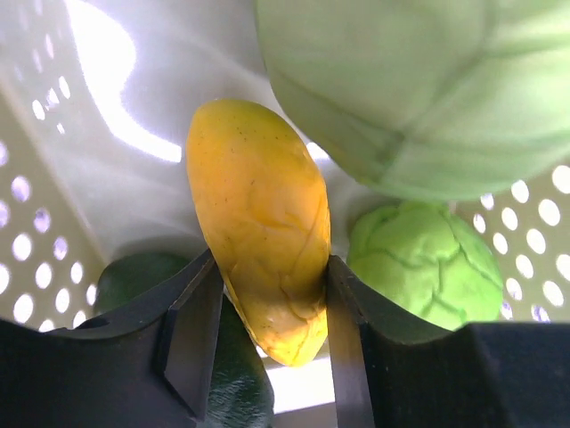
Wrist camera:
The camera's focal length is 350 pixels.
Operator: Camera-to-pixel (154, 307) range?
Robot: Maybe 0.086 meters.
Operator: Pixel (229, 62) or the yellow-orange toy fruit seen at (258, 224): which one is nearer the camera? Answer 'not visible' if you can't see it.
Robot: The closer one is the yellow-orange toy fruit seen at (258, 224).
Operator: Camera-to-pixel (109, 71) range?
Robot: It's 0.128 meters away.
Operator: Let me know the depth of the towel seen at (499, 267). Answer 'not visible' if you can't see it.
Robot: not visible
